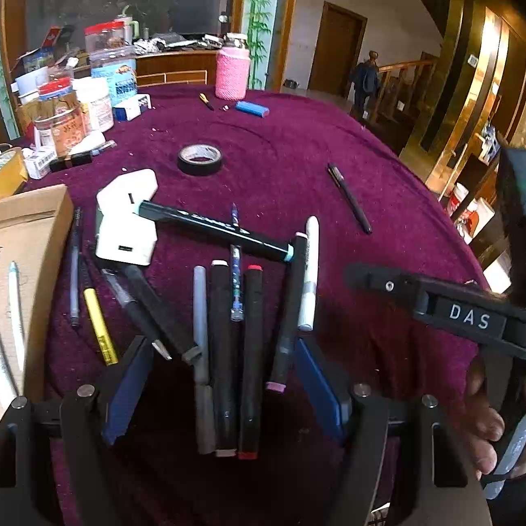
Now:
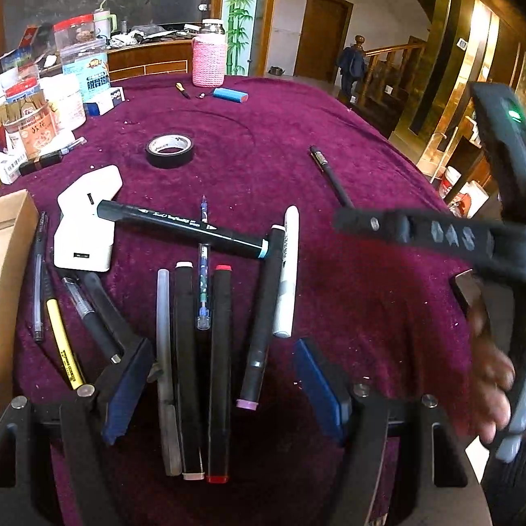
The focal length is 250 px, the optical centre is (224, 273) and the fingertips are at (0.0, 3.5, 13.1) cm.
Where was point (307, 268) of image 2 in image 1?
[327, 271]
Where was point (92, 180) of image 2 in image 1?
[129, 181]
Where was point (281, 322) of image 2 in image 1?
[305, 317]
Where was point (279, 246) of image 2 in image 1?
[302, 251]
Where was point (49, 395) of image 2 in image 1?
[84, 378]
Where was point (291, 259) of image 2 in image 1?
[313, 263]
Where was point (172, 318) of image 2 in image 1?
[208, 309]
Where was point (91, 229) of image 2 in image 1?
[133, 225]
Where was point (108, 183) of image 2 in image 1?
[144, 185]
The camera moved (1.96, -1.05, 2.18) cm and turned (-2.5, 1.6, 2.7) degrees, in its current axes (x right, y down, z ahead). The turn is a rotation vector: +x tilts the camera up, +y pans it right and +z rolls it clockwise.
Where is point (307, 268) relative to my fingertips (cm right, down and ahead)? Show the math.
In image 1: (327, 271)
Lens distortion: too large to triangulate
Depth by eye ≈ 20.5 cm
Right of the camera ≈ 7.1 cm
Down from the camera ≈ -0.4 cm
Offset = (right, down, depth) − fingertips = (7.1, -0.4, 20.5) − (0.0, 3.5, 13.1) = (7.1, -3.9, 7.4) cm
Between the fingers? no
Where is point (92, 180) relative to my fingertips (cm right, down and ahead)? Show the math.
In image 1: (129, 181)
Lens distortion: too large to triangulate
Depth by eye ≈ 20.5 cm
Right of the camera ≈ -12.7 cm
Down from the camera ≈ -8.9 cm
Offset = (right, down, depth) − fingertips = (-12.7, -8.9, 20.5) − (0.0, 3.5, 13.1) = (-12.7, -12.4, 7.4) cm
Between the fingers? no
